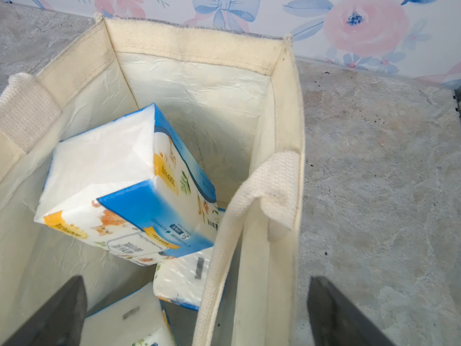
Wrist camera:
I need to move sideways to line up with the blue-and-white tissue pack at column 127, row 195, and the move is 4.8 centimeters left.
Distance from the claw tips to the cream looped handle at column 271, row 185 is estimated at 6.6 centimeters.
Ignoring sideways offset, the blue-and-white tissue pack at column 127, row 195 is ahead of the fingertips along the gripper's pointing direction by 7.2 centimeters.
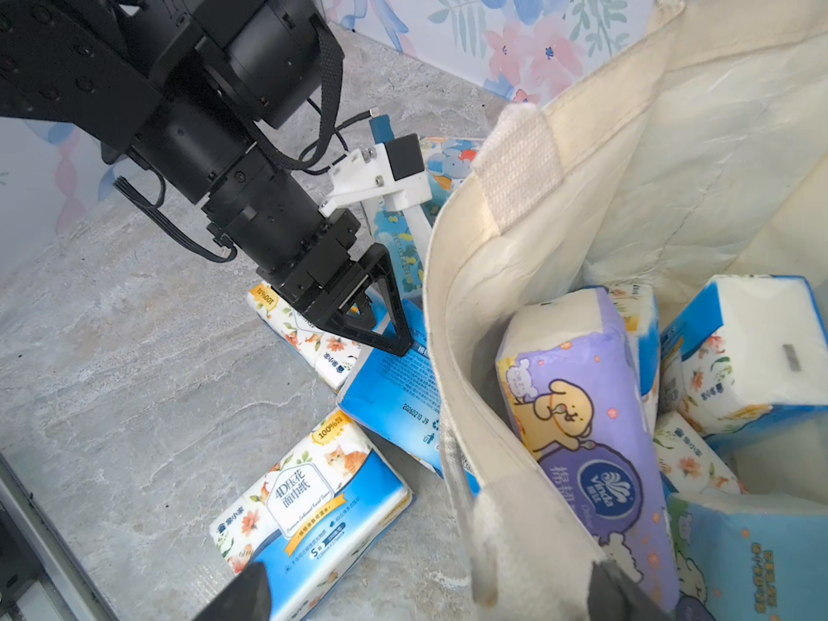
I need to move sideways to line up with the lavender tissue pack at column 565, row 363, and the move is 5.4 centimeters right.
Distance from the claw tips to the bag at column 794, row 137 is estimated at 29.3 centimeters.
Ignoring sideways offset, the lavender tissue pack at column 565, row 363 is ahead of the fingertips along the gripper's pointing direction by 9.2 centimeters.
